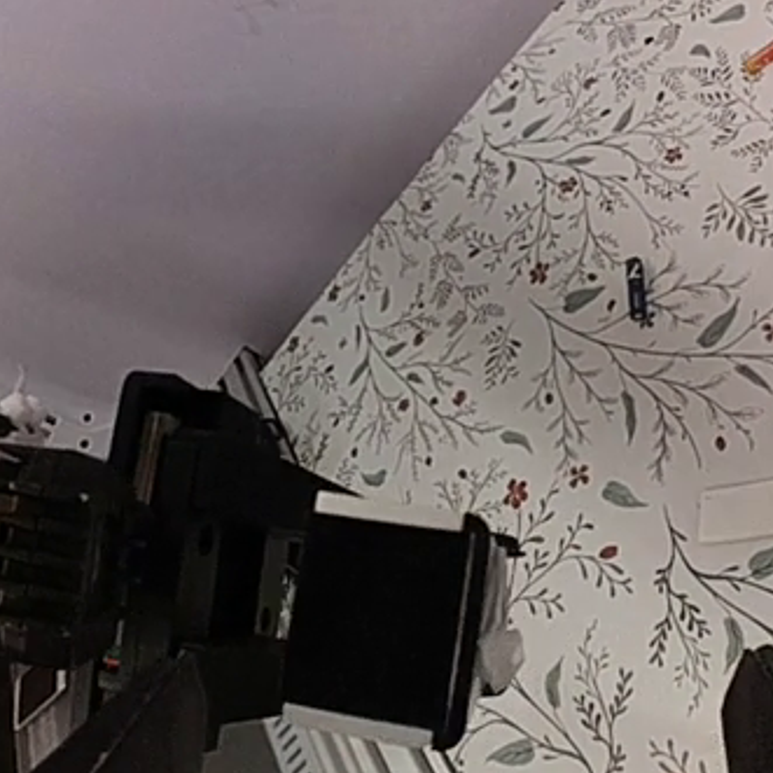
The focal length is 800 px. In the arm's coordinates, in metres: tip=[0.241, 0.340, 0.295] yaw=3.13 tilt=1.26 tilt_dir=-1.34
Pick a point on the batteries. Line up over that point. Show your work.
Batteries: pixel (636, 290)
Where the gripper would land: (461, 701)
Offset right in the picture ≈ -0.065 m (measured in the arm's xy plane; from this camera angle, the point appears right of the landing spot)
Offset up in the picture ≈ 0.302 m
Picture right, in the arm's axes = (cos(yaw), sin(yaw)) = (cos(3.13), sin(3.13)) = (-1.000, 0.012)
Picture up, in the arm's axes = (-sin(yaw), cos(yaw)) = (-0.012, -1.000)
Move = offset right × picture right + offset up × picture up = -0.065 × (-1.000, 0.012) + 0.302 × (-0.012, -1.000) = (0.061, -0.303) m
New position = tip + move = (0.241, 0.340) + (0.061, -0.303) = (0.302, 0.037) m
Length of the move = √(0.061² + (-0.303)²) = 0.309 m
Lined up to begin with (within 0.02 m)? 0.309 ≥ 0.02, so no
